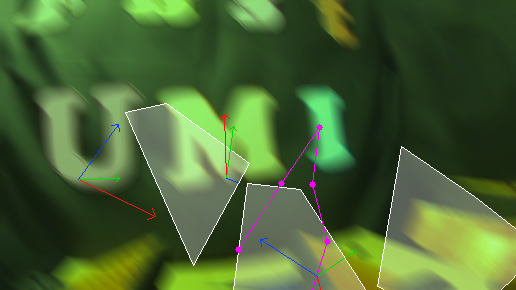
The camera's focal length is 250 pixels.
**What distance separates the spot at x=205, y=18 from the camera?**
70.5 cm.

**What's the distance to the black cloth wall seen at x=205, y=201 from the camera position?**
67.3 cm.

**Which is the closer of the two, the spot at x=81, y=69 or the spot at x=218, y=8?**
The spot at x=81, y=69.

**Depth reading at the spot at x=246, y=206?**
71.9 cm.

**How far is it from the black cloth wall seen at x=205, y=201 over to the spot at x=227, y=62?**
47.9 cm.

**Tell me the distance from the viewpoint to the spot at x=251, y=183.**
72.3 cm.

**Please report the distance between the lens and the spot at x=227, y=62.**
72.7 cm.

